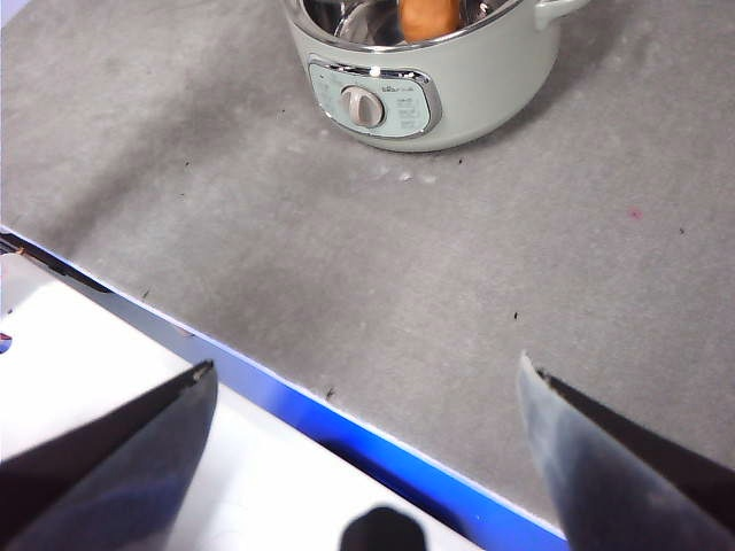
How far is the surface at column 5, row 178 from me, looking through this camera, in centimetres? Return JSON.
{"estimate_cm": 62.4}
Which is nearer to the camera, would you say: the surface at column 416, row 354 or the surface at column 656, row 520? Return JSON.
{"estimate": "surface at column 656, row 520"}
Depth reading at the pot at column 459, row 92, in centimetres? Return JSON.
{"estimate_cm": 42.0}
